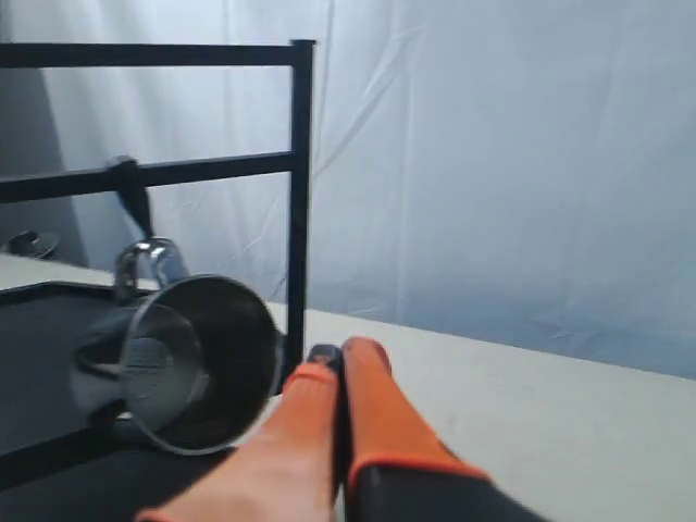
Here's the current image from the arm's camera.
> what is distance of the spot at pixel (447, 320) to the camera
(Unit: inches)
About 31.9 in from the camera.
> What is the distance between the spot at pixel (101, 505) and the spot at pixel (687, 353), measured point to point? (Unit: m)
They're about 0.702 m apart.
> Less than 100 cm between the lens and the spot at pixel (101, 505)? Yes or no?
Yes
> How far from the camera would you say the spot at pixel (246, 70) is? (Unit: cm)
It's 76.7 cm away.
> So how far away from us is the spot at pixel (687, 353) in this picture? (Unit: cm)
The spot at pixel (687, 353) sits about 70.6 cm away.
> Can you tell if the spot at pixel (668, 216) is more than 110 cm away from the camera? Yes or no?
No
